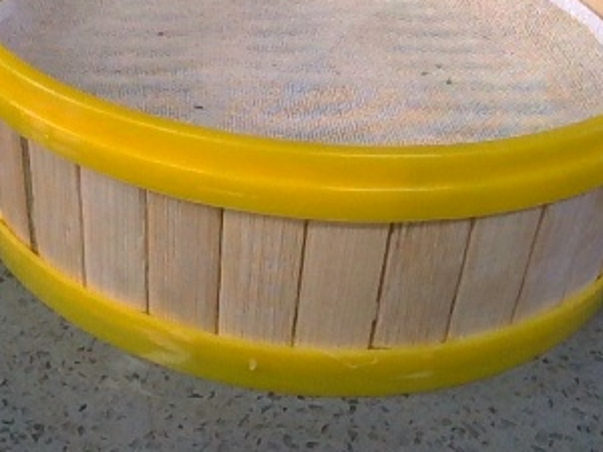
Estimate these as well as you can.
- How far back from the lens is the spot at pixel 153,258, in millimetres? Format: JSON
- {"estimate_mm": 181}
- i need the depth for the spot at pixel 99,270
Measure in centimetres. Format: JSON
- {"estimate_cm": 19.1}
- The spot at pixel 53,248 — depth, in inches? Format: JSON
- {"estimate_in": 7.8}
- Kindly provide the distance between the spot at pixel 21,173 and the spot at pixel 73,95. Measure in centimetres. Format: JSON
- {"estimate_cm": 3.2}
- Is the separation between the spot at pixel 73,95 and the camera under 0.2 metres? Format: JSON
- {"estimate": true}
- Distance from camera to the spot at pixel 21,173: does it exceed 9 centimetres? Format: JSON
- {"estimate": true}
